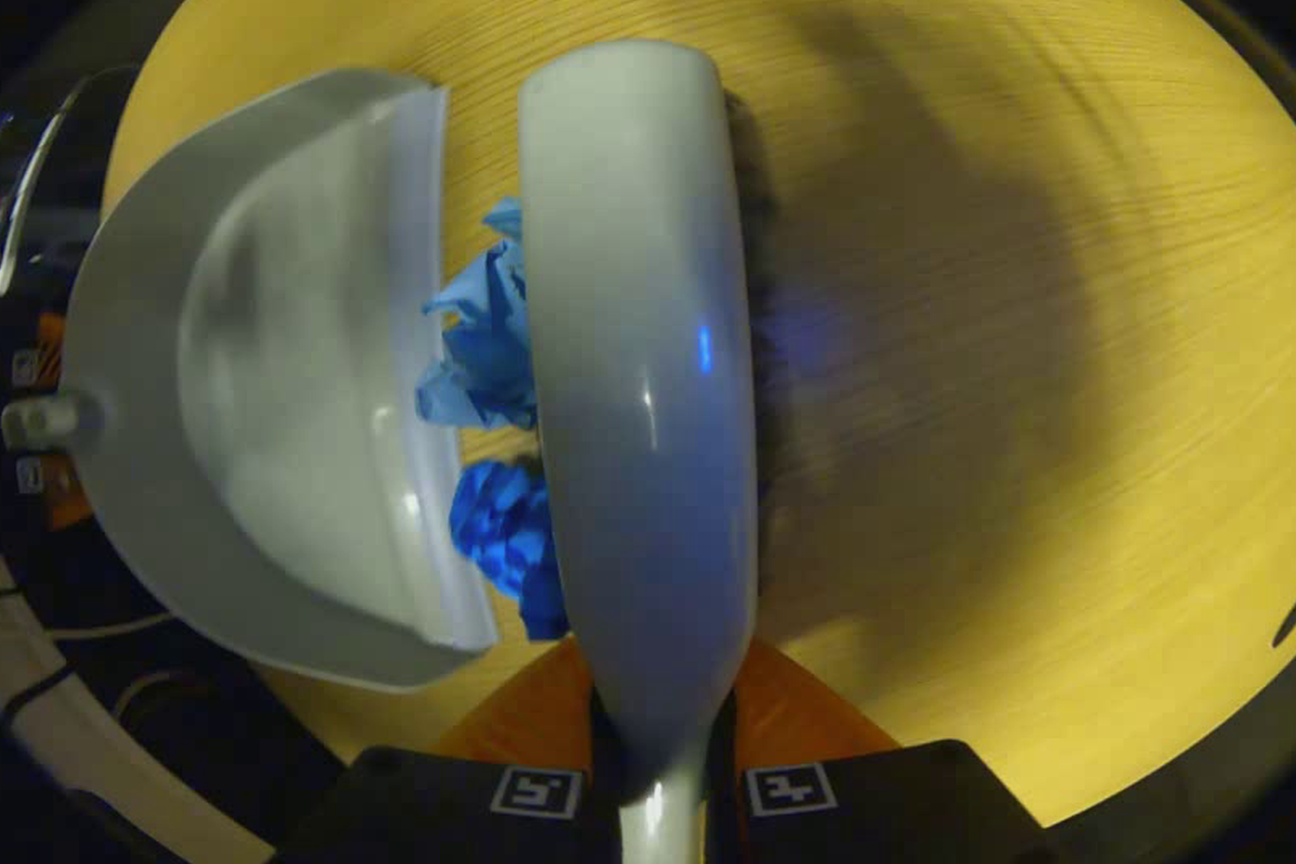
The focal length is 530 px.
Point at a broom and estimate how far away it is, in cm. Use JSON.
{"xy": [640, 368], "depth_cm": 7.9}
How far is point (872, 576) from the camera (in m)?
0.123
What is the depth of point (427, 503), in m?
0.156
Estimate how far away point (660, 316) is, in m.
0.077
